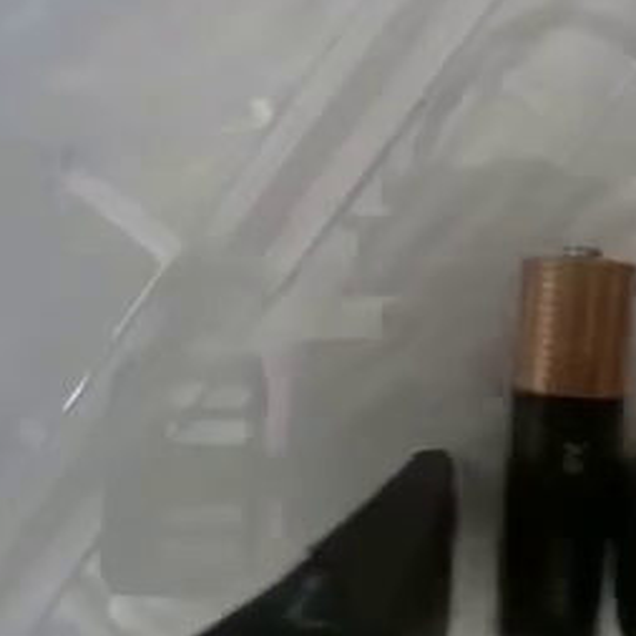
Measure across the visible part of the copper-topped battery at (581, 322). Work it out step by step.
Actual size: about 1.2 cm
Opposite edges: (521, 317), (629, 327)
Size in pixels = sqrt((629 - 521)^2 + (327 - 317)^2) = 108 px
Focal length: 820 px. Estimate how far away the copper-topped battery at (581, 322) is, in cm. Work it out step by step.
Distance from the camera = focal length * actual size / size in pixels = 820 * 1.2 / 108 = 9.1 cm
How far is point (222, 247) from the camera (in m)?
0.098
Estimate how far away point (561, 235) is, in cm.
9.7
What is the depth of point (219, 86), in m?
0.096
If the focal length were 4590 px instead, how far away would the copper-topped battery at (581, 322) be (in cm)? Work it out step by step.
Distance from the camera = focal length * actual size / size in pixels = 4590 * 1.2 / 108 = 51.0 cm
